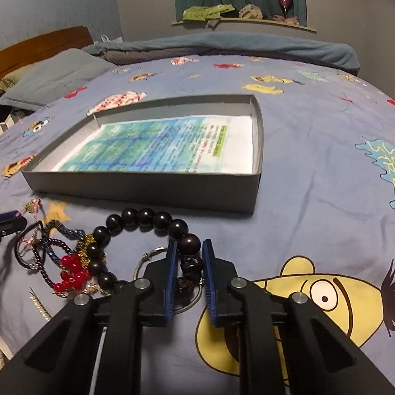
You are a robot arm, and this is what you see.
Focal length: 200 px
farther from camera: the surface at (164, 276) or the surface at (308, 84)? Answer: surface at (308, 84)
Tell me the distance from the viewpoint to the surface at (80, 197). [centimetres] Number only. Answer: 18.4
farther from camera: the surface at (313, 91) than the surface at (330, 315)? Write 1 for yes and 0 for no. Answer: 1
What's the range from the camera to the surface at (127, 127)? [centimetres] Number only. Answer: 30.4
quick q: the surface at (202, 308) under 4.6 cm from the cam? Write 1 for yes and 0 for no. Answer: 0
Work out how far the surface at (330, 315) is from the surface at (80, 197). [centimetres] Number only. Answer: 24.2
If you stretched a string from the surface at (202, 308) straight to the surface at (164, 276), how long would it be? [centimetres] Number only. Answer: 4.2
